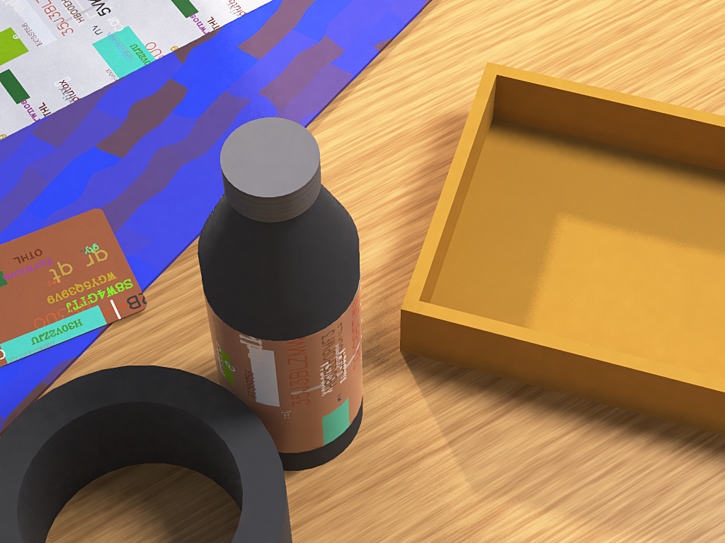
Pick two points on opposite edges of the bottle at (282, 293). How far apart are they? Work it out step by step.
True span ≈ 5.1 cm
Opposite edges: (206, 306), (359, 281)
Span in the image = √((359 - 206)² + (306 - 281)²) = 155 px
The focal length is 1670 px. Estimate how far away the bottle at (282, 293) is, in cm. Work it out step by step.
Depth = focal length · true span / span in the image = 1670 · 5.1 / 155 = 54.9 cm
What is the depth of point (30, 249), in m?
0.674
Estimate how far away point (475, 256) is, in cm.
66.9
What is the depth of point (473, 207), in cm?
68.2
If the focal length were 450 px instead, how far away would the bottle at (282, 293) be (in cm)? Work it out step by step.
Depth = focal length · true span / span in the image = 450 · 5.1 / 155 = 14.8 cm
